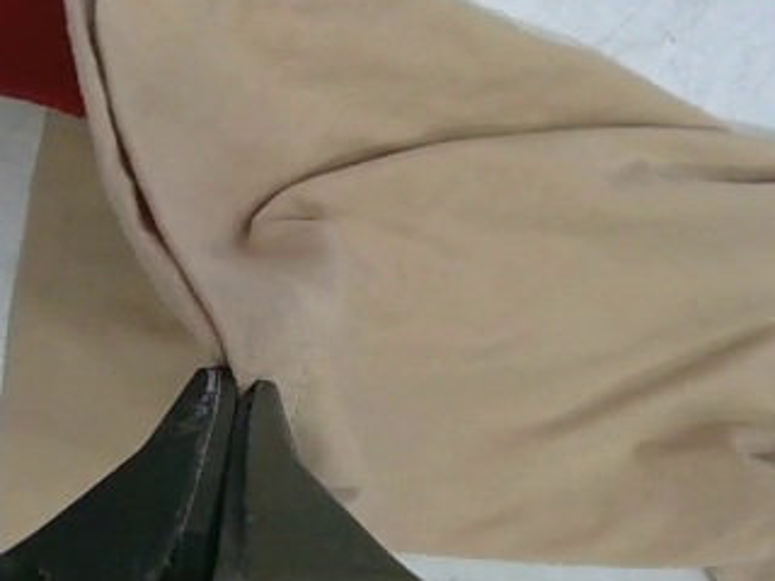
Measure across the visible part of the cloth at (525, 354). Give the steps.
Physical span ≈ 20.4 cm
Edges: (439, 556), (643, 79)
Span in pixels = √((643 − 439)² + (556 − 79)²) = 519 px
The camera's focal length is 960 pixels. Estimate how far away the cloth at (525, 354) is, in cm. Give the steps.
Depth = focal length × physical span ÷ span in pixels = 960 × 20.4 ÷ 519 = 37.7 cm
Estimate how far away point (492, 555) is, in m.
0.400
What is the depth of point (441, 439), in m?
0.372
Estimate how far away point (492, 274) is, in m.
0.356
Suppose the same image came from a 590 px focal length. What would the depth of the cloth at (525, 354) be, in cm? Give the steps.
Depth = focal length × physical span ÷ span in pixels = 590 × 20.4 ÷ 519 = 23.2 cm
